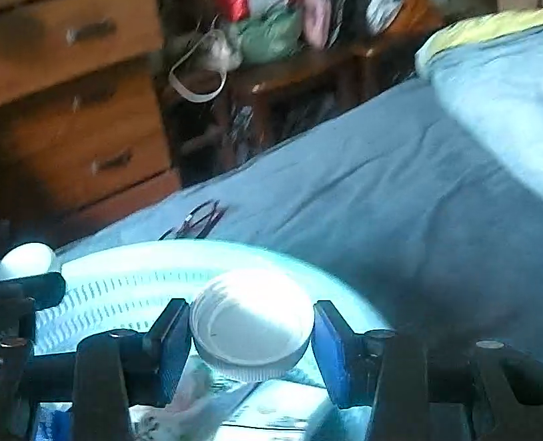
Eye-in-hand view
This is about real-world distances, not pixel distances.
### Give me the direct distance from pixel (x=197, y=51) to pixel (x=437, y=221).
101.8 centimetres

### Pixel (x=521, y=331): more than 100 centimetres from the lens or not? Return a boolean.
False

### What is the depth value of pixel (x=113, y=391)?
7.4 centimetres

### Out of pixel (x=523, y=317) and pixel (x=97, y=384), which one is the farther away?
Pixel (x=523, y=317)

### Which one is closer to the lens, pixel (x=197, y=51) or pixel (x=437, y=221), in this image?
Pixel (x=437, y=221)

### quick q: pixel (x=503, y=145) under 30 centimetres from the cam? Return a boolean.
False

